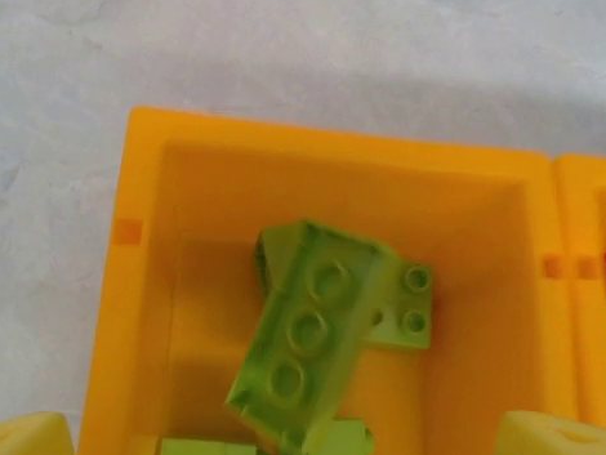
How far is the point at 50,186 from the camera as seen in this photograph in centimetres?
19.9

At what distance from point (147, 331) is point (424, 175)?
87 millimetres

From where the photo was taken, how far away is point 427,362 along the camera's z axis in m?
0.191

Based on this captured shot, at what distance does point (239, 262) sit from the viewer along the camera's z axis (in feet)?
0.646

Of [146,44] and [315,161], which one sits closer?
[315,161]

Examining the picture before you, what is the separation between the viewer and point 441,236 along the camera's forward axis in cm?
17.7

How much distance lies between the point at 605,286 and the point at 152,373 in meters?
0.127

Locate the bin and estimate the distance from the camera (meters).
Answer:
(137, 364), 0.116 meters

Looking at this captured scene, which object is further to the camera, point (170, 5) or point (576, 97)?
point (576, 97)

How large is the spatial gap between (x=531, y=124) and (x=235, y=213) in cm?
16.2

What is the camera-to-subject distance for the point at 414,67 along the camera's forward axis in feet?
0.818

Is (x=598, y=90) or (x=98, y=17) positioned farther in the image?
(x=598, y=90)

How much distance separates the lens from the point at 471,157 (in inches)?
5.72

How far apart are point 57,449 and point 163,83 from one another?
0.569 feet

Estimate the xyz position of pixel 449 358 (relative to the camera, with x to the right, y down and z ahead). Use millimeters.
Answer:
(51, 46, 176)

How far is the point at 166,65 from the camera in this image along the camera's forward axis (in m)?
0.226

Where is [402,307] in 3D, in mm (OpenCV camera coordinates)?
(36, 29, 184)

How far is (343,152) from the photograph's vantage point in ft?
0.458
